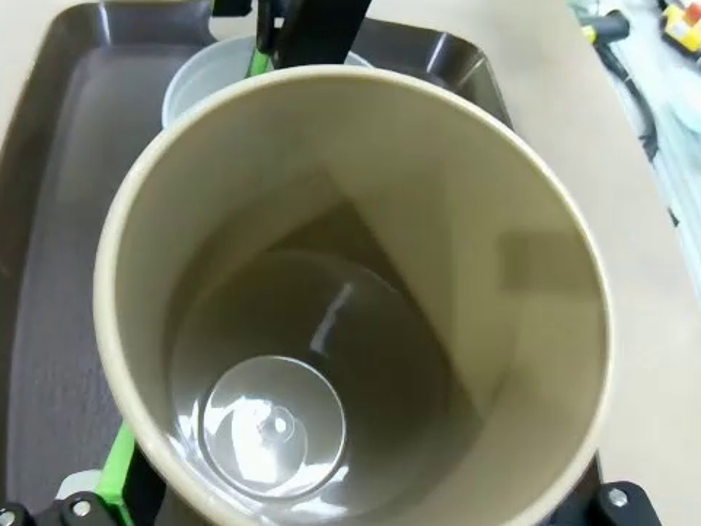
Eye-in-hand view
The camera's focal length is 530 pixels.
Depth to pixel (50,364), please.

207 mm.

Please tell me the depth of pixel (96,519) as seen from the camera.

83 mm.

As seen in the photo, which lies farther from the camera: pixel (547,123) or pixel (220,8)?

Pixel (547,123).

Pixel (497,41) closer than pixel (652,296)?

No.

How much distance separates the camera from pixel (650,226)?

352 mm.

